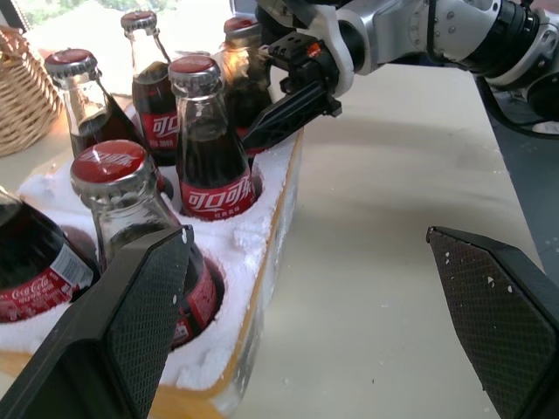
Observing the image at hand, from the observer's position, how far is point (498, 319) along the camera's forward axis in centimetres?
6.9

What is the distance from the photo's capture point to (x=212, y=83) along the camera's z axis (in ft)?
0.601

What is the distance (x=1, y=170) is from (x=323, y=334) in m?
0.408

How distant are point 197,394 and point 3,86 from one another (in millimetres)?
448

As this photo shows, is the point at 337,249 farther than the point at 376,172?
No

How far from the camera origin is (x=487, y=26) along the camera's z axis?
0.827ft

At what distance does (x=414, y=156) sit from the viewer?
1.337 ft

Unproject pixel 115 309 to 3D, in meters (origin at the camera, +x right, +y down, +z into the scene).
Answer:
(-0.029, 0.018, 0.061)

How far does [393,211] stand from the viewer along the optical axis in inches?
13.59

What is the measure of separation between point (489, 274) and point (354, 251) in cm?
24.0

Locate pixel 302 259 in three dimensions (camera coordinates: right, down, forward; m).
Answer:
(0.020, 0.043, 0.304)

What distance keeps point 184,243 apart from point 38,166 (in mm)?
401

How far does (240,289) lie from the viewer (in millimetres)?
173

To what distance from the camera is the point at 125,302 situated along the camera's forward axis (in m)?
0.064

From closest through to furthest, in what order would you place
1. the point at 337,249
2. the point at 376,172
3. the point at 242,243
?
the point at 242,243 → the point at 337,249 → the point at 376,172

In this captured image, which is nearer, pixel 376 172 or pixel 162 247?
pixel 162 247

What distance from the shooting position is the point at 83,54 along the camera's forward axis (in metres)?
0.202

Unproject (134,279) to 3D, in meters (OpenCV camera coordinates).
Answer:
(-0.029, 0.014, 0.068)

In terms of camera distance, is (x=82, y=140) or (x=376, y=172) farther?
(x=376, y=172)

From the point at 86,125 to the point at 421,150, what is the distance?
35.6 centimetres

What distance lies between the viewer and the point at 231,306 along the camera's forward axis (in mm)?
166

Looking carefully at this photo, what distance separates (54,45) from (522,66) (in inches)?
25.69

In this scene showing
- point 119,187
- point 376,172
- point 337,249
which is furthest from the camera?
point 376,172
